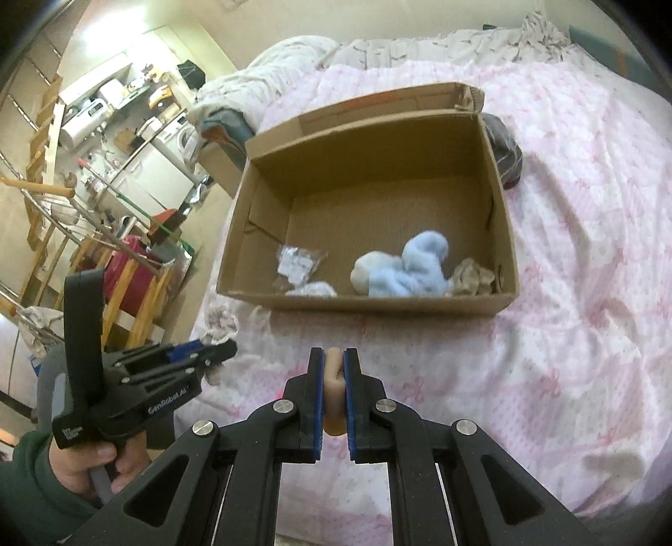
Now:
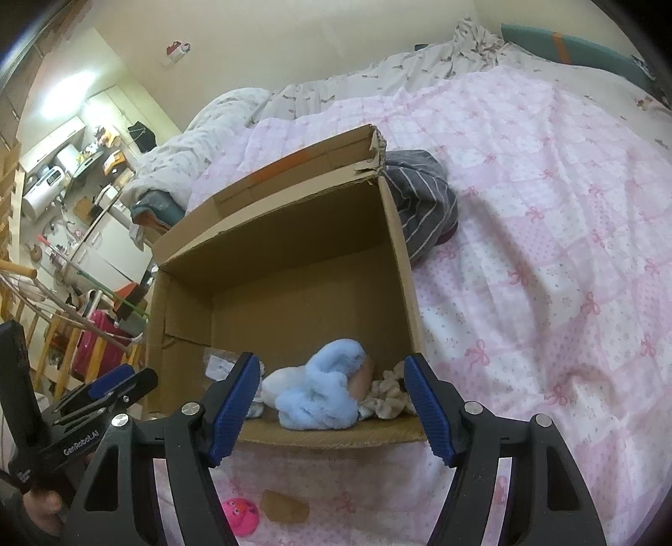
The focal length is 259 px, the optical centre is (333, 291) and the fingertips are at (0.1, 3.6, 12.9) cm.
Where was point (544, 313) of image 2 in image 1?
[585, 255]
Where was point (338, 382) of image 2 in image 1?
[435, 258]
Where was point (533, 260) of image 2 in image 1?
[579, 214]
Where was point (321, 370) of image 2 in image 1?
[419, 249]
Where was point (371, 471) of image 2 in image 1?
[446, 356]
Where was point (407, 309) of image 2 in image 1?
[498, 214]
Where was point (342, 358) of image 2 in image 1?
[435, 244]
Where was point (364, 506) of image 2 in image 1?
[435, 392]
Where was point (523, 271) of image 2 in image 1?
[571, 221]
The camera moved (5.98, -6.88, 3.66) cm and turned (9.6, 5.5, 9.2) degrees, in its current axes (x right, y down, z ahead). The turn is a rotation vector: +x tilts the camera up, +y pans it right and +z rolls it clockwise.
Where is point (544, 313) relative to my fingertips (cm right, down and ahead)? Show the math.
Same point in image 1: (585, 255)
Lens distortion: too large to triangulate
Depth ~ 17.4 cm
Right of the camera ~ 18.8 cm
Down from the camera ~ 1.9 cm
From the fingertips = (right, down, depth) - fingertips = (18.8, 1.9, 17.4) - (0.1, 3.6, 12.9) = (18.7, -1.7, 4.5) cm
If I closed now, would that point be between the fingertips? no
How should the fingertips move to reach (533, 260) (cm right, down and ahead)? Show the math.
Same point in image 1: (579, 214)
Lens distortion: too large to triangulate
Depth ~ 19.4 cm
Right of the camera ~ 19.3 cm
Down from the camera ~ -3.0 cm
From the fingertips = (right, down, depth) - fingertips = (19.3, -3.0, 19.4) - (0.1, 3.6, 12.9) = (19.2, -6.6, 6.5) cm
If I closed now, would that point be between the fingertips? no
